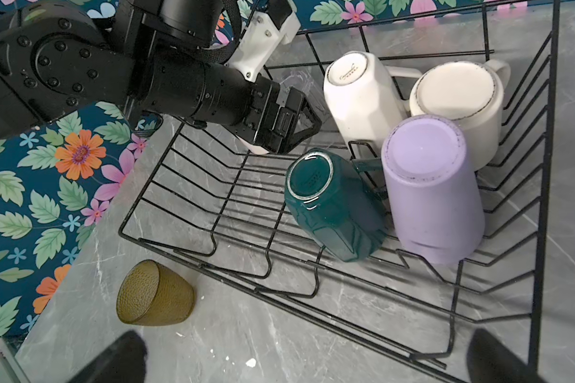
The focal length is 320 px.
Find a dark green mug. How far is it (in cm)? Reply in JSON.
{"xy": [334, 205], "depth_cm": 28.7}
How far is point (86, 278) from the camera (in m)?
0.608
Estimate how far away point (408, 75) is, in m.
0.368
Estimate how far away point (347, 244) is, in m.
0.320
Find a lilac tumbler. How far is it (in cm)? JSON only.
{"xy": [433, 193], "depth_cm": 23.6}
